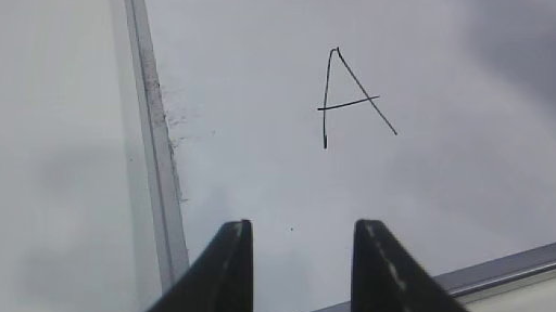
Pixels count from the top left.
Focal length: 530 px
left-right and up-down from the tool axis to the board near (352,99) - 4.3 centimeters to the right, 6.3 centimeters down
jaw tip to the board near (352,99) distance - 30.4 centimeters
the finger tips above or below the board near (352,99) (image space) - below
